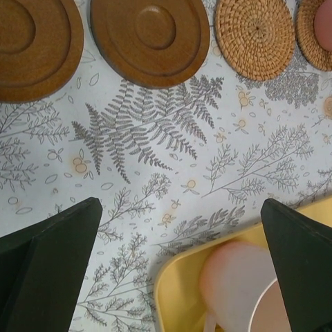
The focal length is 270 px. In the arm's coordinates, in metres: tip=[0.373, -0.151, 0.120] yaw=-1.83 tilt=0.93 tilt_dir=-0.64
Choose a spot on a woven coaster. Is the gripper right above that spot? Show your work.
Woven coaster: at (254, 35)
Spot straight below the gripper: (130, 186)
Error right in the image ≈ 0.132 m
Error up in the image ≈ 0.158 m
Image right, in the arm's axes = (cos(yaw), sin(yaw)) = (cos(-1.83), sin(-1.83)) = (-0.256, -0.967)
Image up, in the arm's axes = (-sin(yaw), cos(yaw)) = (0.967, -0.256)
Move = error right × image right + error up × image up = 0.132 × (-0.256, -0.967) + 0.158 × (0.967, -0.256) = (0.119, -0.168) m
Target = tip + move = (0.373, -0.151) + (0.119, -0.168) = (0.492, -0.319) m
Distance to move = √(0.119² + (-0.168)²) = 0.206 m
Lined up (within 0.02 m)? 0.206 ≥ 0.02, so no
